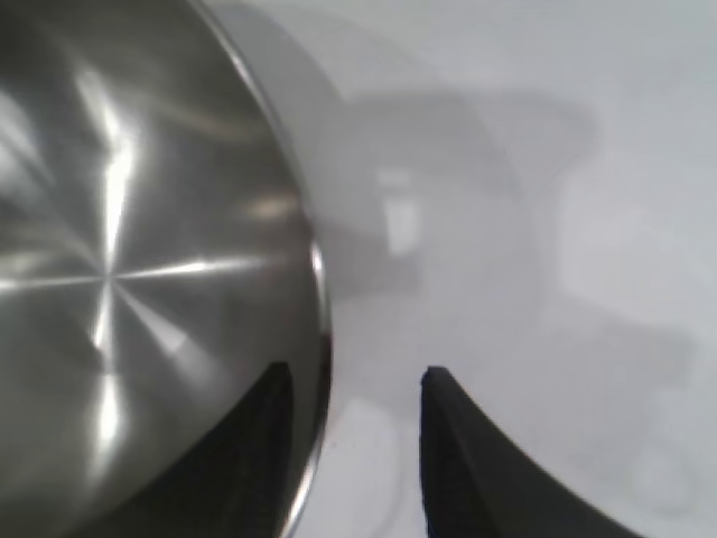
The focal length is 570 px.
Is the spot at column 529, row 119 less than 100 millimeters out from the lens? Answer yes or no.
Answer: no
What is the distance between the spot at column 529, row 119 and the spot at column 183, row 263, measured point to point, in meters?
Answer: About 0.114 meters, straight-line.
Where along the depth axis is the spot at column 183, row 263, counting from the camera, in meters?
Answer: Approximately 0.183 meters.
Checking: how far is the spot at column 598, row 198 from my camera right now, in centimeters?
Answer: Maybe 16.2 centimeters.
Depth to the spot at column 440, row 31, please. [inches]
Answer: Roughly 6.6 inches.
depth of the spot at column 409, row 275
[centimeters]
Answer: It's about 17.3 centimeters away.
